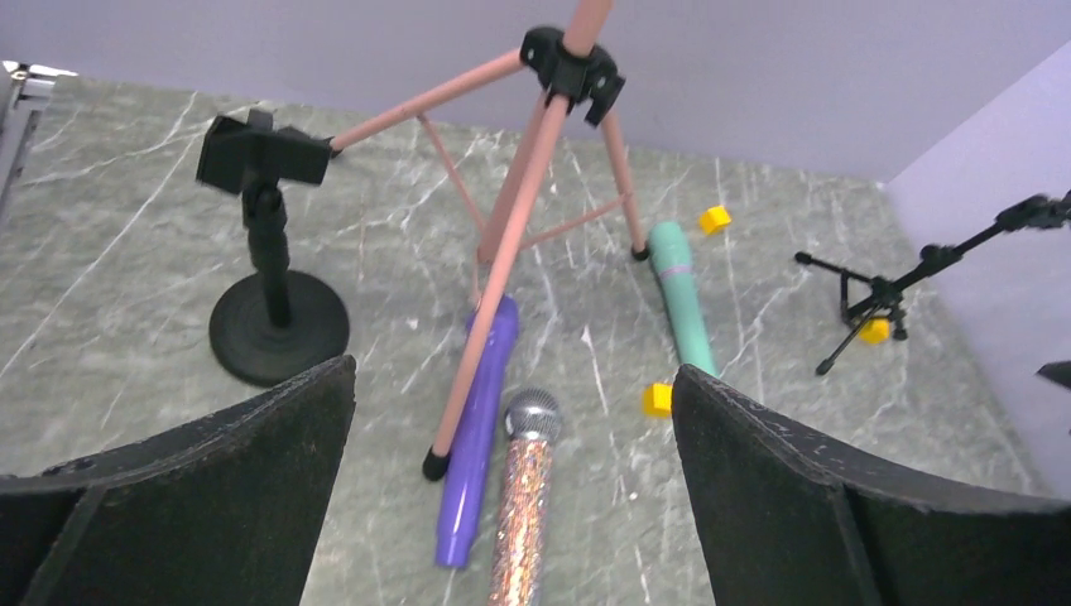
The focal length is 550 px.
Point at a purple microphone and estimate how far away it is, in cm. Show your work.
Pixel: (474, 441)
Edge pixels: (448, 567), (503, 297)
Size in pixels = √((503 − 448)² + (567 − 297)²) = 276 px
True size ≈ 22.9 cm
Depth = focal length × true size / size in pixels = 550 × 22.9 / 276 = 45.6 cm
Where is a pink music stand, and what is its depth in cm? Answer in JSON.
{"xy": [570, 62], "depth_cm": 33.2}
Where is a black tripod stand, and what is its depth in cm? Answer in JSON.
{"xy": [1042, 213], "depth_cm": 50.2}
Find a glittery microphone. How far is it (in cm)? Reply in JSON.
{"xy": [533, 415], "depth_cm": 45.6}
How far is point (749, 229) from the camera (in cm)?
74.2
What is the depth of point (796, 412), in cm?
61.3
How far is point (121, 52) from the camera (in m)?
0.523
